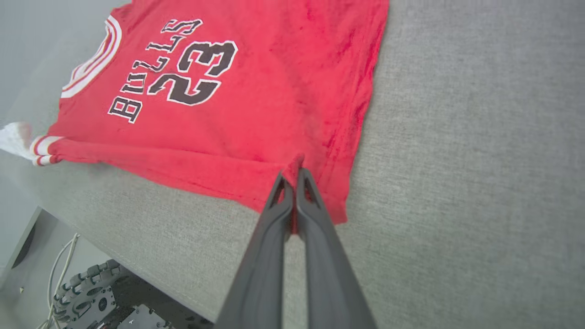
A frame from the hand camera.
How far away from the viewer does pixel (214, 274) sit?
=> Maybe 7.0 in.
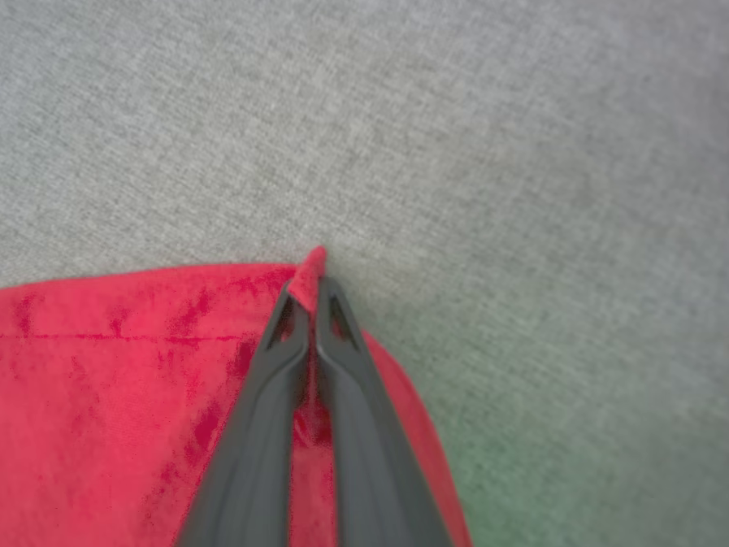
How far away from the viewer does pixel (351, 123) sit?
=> Maybe 4.0 in.
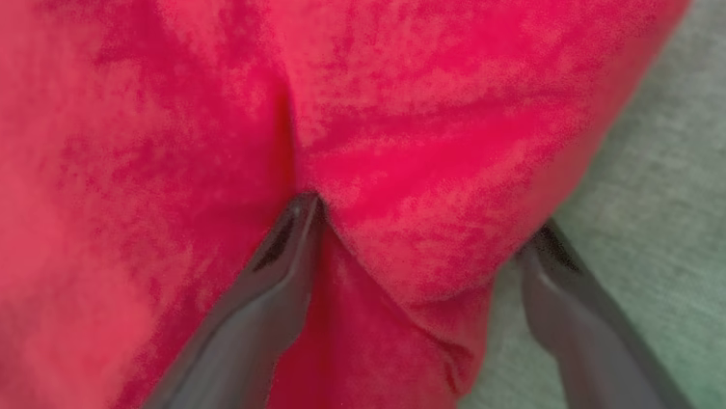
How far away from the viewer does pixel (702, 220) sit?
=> Maybe 3.1 in.
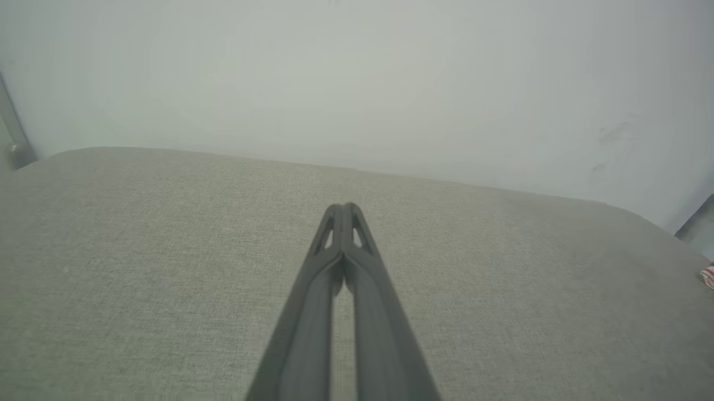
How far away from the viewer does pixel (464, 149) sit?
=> Maybe 26.4 in.
